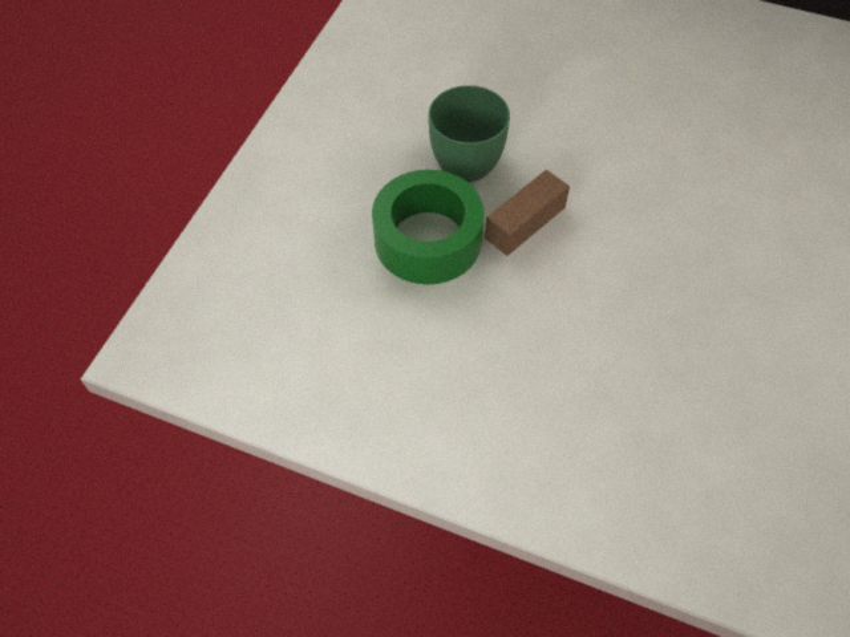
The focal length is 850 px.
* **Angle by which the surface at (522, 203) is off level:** 0°
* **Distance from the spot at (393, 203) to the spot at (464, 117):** 15.8 cm
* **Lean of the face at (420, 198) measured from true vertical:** 0°
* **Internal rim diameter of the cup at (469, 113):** 8.3 cm
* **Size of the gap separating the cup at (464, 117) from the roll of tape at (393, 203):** 2.0 cm
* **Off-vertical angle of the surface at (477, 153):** 2°
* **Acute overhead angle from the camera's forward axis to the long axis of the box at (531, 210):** 46°
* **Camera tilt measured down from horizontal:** 58°
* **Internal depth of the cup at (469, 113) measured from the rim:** 6.8 cm
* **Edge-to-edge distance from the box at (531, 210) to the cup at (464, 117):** 4.8 cm
